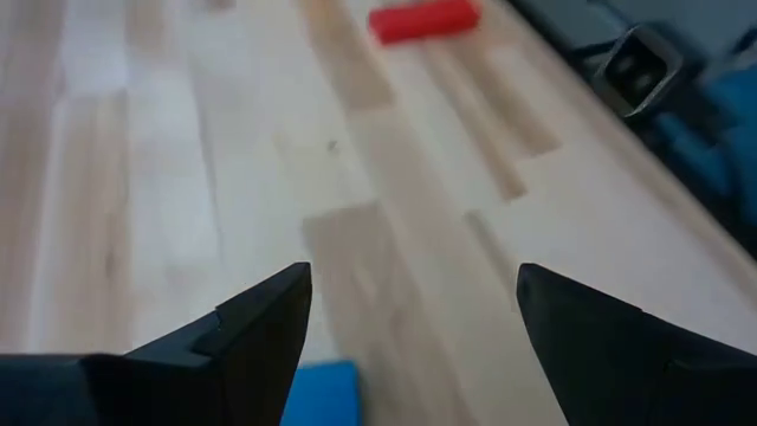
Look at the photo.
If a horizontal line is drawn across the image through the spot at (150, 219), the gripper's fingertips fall below it.
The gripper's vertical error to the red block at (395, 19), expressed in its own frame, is 100 mm up.
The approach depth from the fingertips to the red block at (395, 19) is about 248 mm.
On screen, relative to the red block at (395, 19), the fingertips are lower.
